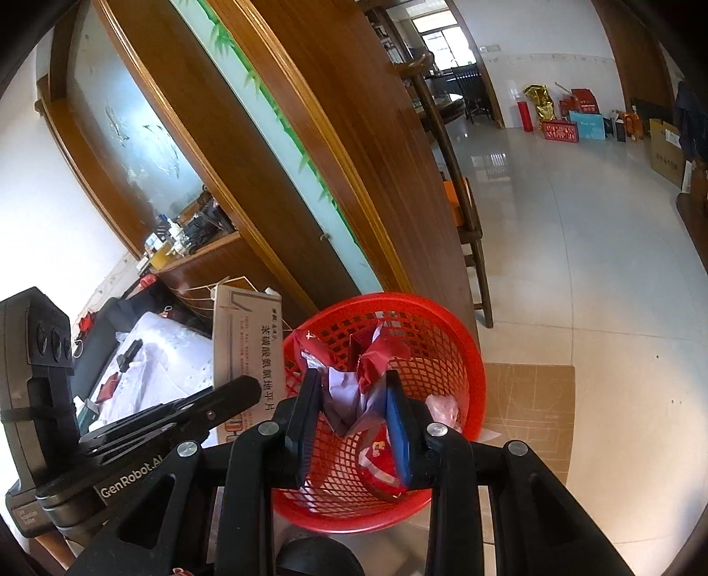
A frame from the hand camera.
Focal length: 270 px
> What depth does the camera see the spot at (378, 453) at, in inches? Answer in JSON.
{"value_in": 12.0}
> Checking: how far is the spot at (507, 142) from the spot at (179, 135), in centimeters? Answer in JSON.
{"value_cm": 317.9}
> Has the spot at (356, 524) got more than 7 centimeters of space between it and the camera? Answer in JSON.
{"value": true}
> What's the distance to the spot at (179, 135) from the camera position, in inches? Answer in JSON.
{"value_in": 12.8}
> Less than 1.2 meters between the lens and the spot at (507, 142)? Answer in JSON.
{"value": false}
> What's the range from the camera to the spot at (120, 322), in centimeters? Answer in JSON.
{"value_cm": 126.0}
